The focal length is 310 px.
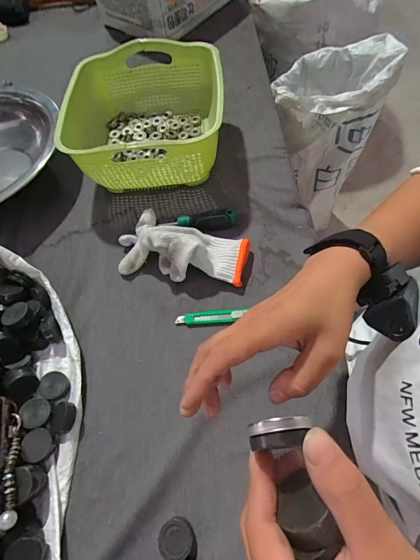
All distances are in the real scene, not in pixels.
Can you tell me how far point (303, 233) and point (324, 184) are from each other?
504mm

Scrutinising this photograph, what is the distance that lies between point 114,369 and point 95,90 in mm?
479

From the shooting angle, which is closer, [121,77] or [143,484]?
[143,484]

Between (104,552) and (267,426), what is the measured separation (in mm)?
275

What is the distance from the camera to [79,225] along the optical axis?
19.51 inches

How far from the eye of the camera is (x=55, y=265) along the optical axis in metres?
0.47

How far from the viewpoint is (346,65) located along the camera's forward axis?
2.352 ft

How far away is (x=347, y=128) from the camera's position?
0.74 metres

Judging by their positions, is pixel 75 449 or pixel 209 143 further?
pixel 209 143

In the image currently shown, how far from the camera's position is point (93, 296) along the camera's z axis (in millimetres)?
445

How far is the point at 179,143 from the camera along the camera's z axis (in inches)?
16.18

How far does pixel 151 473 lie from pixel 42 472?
4.62 inches

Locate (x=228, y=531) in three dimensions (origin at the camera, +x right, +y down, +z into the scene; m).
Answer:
(0.018, 0.244, 0.305)

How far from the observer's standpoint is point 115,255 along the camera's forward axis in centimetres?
47.3

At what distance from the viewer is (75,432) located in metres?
0.36

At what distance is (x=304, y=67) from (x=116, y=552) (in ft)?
3.03

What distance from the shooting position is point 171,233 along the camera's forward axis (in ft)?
1.38

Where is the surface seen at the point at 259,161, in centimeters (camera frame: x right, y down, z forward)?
(8.3, -19.7, 52.4)

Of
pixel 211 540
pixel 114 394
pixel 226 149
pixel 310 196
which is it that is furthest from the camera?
pixel 310 196

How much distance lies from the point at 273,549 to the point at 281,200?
17.00 inches

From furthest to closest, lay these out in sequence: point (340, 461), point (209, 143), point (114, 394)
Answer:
1. point (209, 143)
2. point (114, 394)
3. point (340, 461)

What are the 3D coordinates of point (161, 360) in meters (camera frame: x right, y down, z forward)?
(-0.061, 0.102, 0.399)

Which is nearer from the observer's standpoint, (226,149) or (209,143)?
(209,143)
